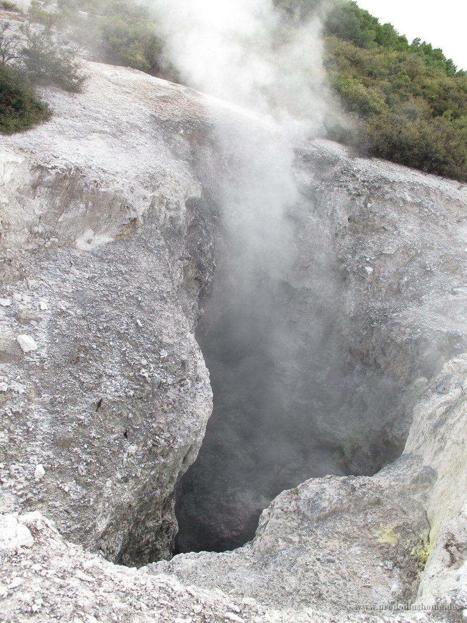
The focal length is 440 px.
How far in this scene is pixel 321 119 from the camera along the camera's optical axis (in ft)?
39.5

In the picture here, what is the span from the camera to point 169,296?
7.39 meters

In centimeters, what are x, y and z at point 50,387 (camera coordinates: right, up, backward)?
(-234, -96, -556)

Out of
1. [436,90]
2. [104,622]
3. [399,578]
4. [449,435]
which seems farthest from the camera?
[436,90]

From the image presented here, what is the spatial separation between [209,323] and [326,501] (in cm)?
567

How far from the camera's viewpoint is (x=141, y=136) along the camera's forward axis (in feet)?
29.7

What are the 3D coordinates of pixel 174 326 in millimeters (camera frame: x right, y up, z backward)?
(-950, -247, -7043)

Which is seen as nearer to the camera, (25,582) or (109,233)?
(25,582)

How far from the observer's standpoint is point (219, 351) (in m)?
11.4

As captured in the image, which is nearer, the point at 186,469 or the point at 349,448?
the point at 186,469

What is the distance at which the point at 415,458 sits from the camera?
255 inches

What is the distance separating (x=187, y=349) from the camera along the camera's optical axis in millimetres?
6926

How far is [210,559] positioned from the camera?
226 inches

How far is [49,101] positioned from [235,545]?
994 centimetres

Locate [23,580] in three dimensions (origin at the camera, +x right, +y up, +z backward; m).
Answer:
(-1.75, -2.25, -3.65)

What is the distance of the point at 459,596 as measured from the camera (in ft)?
12.8

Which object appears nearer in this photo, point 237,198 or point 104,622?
point 104,622

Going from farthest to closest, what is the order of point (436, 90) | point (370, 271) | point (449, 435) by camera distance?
point (436, 90)
point (370, 271)
point (449, 435)

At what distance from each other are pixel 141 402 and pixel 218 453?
5.13 meters

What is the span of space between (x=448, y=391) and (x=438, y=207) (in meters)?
5.24

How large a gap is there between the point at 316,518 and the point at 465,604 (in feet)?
6.99

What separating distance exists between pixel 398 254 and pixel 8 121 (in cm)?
805

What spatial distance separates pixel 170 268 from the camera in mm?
7789
